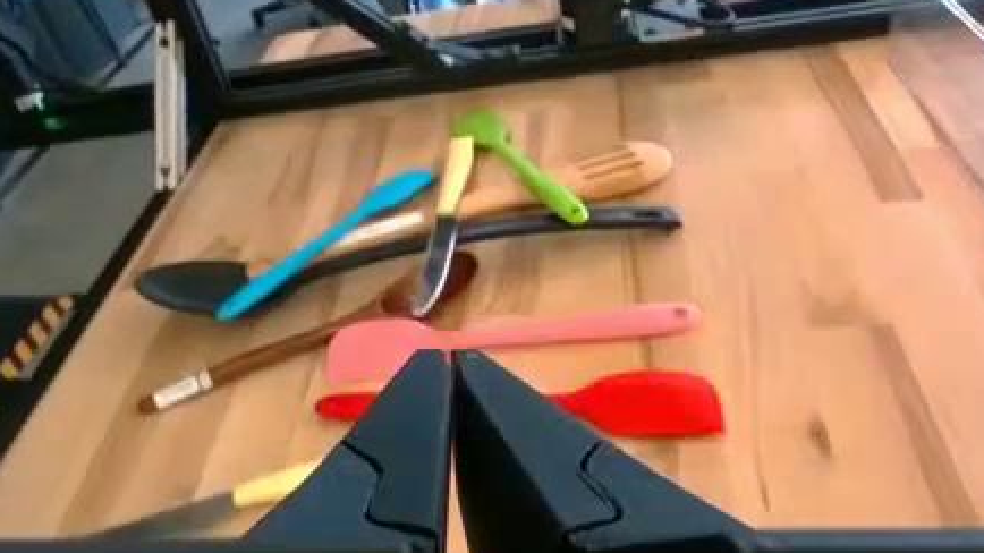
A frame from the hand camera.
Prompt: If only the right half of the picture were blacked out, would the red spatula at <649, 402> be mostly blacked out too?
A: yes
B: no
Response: A: yes

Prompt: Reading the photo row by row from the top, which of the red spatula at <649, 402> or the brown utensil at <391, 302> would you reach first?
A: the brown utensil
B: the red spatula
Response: A: the brown utensil

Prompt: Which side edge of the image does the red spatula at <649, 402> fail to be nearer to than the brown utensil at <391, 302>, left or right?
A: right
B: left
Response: B: left

